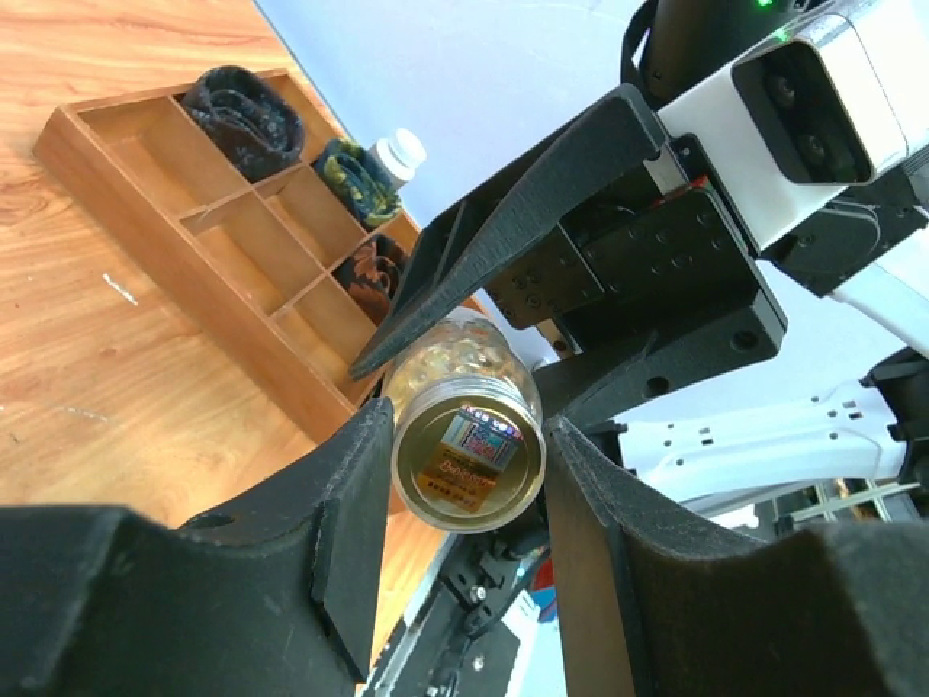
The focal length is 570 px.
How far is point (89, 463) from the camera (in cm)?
29.9
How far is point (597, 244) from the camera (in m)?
0.203
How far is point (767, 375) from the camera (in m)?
0.733
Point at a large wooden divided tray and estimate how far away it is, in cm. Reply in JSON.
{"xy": [247, 254], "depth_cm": 45.3}
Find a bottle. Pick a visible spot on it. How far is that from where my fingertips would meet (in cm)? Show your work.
Where the fingertips would meet: pixel (470, 424), depth ≈ 14.9 cm
Bottle: pixel (401, 153), depth ≈ 57.9 cm
Forward = object depth - fingertip depth = 57.9 - 14.9 = 43.0 cm
Right of the fingertips ≈ -7.3 cm
Down from the fingertips ≈ -22.4 cm
Distance = √(forward² + right² + down²) = √(43.0² + (-7.3)² + (-22.4)²) = 49.0 cm
